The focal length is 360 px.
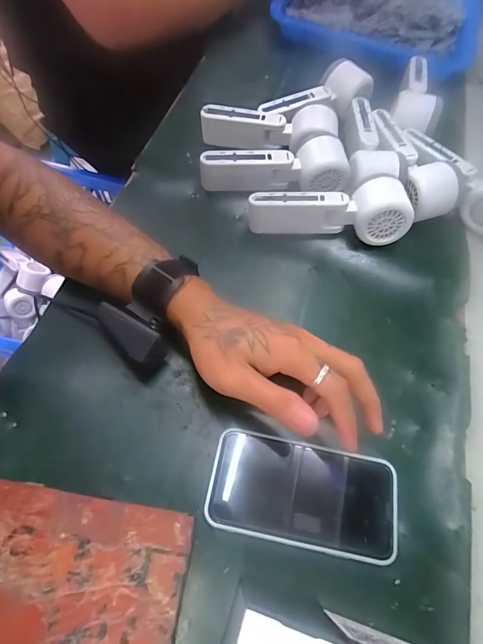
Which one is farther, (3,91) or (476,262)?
(3,91)

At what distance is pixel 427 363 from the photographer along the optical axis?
0.344m

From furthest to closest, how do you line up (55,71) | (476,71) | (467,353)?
(55,71) → (476,71) → (467,353)

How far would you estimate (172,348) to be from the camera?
330mm

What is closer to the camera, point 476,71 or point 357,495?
point 357,495

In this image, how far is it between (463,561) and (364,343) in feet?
0.606

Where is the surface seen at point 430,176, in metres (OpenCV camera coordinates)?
(0.204, -0.157, 0.386)

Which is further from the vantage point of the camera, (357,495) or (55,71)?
(55,71)

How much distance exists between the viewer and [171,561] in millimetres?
231

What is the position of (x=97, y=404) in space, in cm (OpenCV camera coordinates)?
(-12.6, 7.2, 31.4)

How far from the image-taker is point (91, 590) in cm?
22.0

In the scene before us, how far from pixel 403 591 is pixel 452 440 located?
0.123 m

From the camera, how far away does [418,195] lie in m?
0.389

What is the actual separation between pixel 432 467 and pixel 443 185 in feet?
0.933

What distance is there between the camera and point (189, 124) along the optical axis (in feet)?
1.451

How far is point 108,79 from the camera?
58.6 cm

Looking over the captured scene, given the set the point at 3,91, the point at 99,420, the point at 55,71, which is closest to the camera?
the point at 99,420

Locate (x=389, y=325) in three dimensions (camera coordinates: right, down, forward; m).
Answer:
(0.149, 0.003, 0.362)

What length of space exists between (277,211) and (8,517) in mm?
342

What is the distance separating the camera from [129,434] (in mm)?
304

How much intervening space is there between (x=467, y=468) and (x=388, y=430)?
0.067 m

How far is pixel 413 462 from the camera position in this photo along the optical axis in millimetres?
303

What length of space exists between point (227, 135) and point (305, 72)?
204 mm
